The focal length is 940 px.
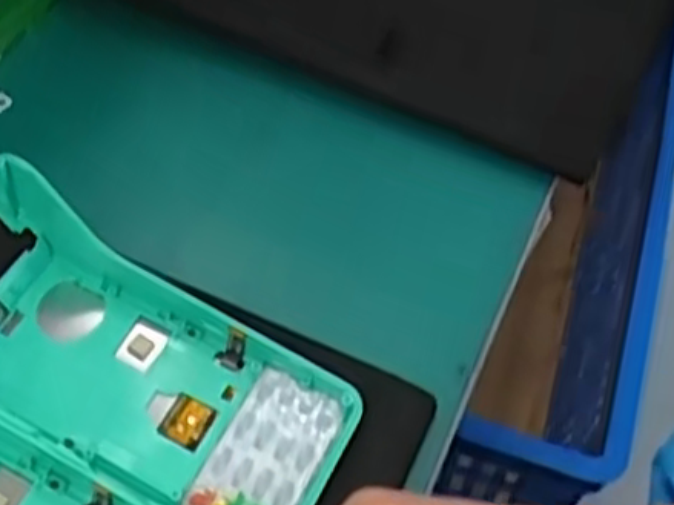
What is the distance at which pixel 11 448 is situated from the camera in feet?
1.116

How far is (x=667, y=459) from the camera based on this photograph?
12.55 inches

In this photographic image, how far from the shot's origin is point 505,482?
32.15 inches

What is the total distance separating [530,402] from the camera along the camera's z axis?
3.578ft

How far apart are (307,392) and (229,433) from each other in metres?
0.033

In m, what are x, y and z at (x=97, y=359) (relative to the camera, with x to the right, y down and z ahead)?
(-0.094, 0.042, 0.368)

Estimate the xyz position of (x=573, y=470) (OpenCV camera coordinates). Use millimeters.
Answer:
(176, 162, 742)

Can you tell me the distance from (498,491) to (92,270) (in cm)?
53.9

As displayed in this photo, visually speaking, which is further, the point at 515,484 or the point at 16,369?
the point at 515,484

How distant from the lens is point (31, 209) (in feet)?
1.214

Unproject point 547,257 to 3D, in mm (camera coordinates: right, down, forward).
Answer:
(227, 3, 1047)

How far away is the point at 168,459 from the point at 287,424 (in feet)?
0.148

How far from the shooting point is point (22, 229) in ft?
1.236

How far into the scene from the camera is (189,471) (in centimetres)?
34.2

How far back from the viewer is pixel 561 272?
42.05 inches

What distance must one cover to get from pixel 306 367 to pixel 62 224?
0.110m

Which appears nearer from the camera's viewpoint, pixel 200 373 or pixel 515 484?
pixel 200 373

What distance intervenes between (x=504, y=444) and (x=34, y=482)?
474mm

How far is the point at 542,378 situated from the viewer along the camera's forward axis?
3.550ft
